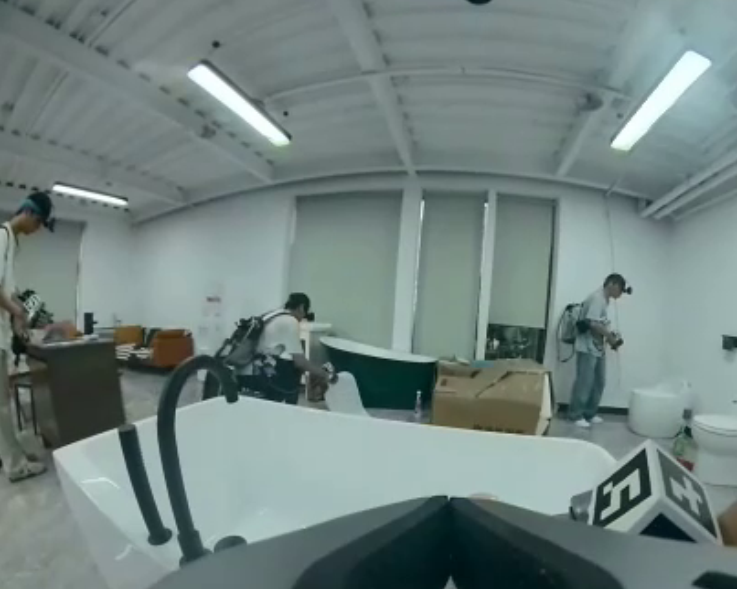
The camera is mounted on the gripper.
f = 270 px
The estimated depth of the surface at (x=502, y=192) from the camera is 3.34 metres.
The surface at (x=633, y=134) appears at a camera distance of 1.70 metres.
The estimated depth of the surface at (x=514, y=379) from the camera is 1.67 metres.
The estimated depth of the surface at (x=622, y=381) from the camera is 2.53 metres.
Of the surface at (x=542, y=299) and the surface at (x=224, y=165), the one nearer the lens is the surface at (x=542, y=299).
